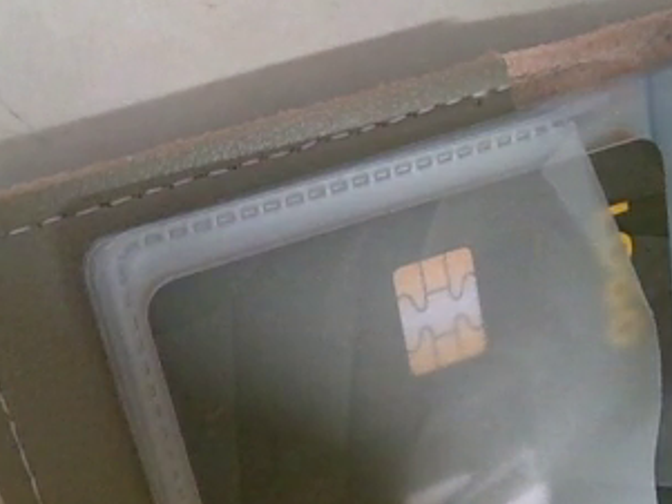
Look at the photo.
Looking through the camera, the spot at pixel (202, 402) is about 76mm away.
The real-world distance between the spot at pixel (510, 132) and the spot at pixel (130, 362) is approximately 41mm.
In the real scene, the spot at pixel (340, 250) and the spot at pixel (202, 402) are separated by 18mm, point to point.
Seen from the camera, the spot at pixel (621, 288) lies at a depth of 90mm.
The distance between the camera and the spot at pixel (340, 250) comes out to 79mm.
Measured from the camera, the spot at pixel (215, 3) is 85mm away.
